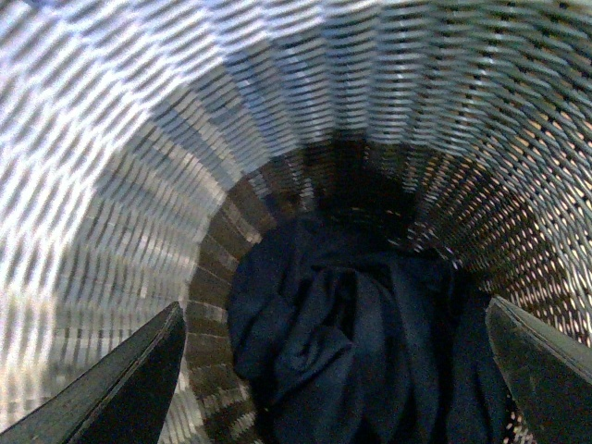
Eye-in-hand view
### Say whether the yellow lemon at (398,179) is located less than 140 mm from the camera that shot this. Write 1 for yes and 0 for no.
No yellow lemon in view, so I can't say.

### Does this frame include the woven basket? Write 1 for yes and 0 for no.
1

